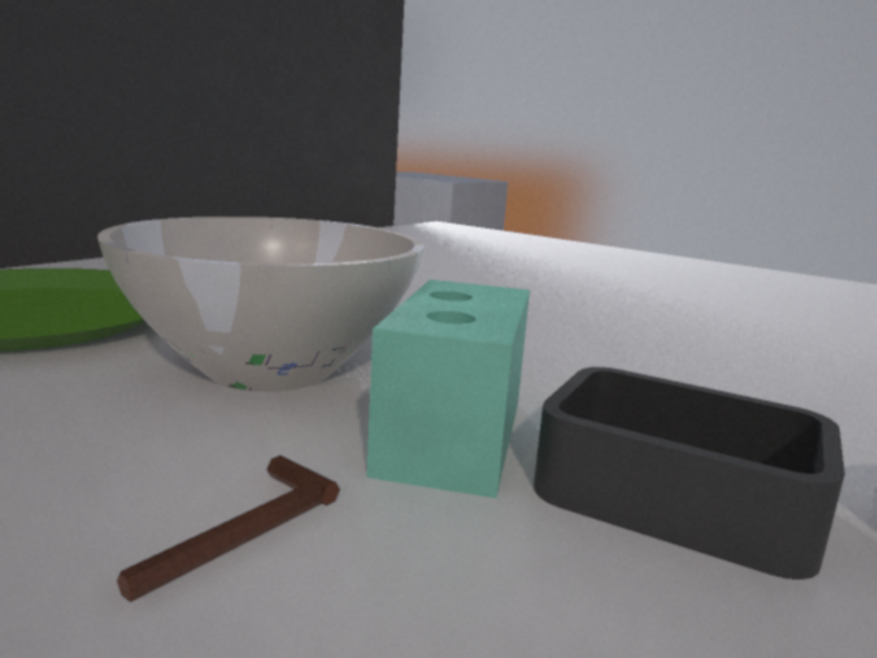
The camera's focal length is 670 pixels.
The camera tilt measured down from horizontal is 16 degrees.
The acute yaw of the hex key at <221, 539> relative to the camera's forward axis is 36 degrees.
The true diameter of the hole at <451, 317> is 0.018 m.
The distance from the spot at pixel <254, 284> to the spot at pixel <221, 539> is 0.100 m.
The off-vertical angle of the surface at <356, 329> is 34 degrees.
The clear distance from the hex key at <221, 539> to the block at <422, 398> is 0.017 m.
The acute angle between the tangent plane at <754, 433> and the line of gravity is 0 degrees.
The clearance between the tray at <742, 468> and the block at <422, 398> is 0.012 m.
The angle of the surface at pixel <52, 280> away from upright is 62 degrees.
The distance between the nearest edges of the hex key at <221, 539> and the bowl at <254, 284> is 0.056 m.
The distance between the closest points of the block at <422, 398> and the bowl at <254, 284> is 0.008 m.
